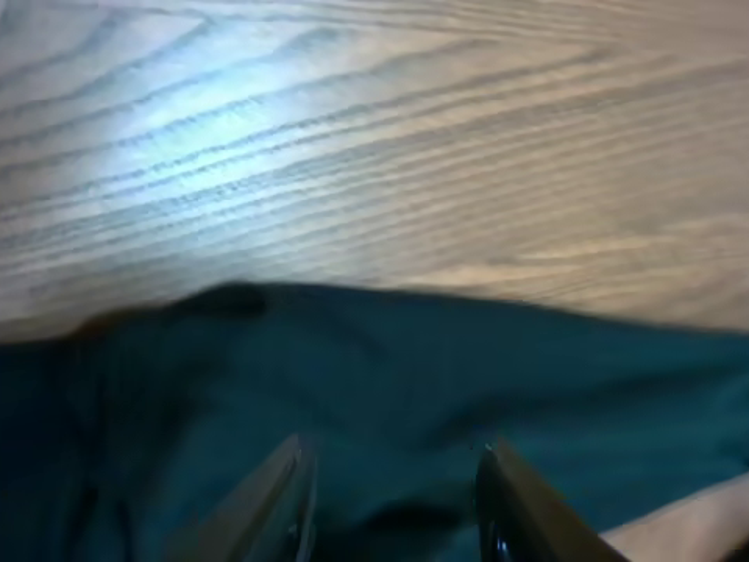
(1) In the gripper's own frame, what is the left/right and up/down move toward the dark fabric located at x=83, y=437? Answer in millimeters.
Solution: It's 126 mm left and 73 mm down.
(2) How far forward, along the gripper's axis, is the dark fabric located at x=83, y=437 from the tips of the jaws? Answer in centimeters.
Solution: 8.3 cm along the approach axis.
